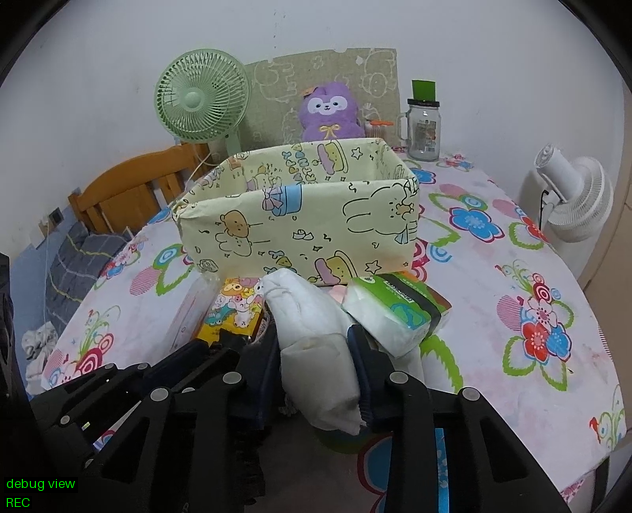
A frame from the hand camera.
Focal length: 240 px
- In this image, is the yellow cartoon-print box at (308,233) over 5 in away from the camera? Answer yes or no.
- Yes.
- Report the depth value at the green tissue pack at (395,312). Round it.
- 5 in.
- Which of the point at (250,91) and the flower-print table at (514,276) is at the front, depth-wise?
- The flower-print table at (514,276).
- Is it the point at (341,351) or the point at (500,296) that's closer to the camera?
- The point at (341,351).
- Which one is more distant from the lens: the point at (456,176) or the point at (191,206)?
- The point at (456,176).
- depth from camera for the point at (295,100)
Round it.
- 21 in.
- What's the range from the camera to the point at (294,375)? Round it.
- 4 in.
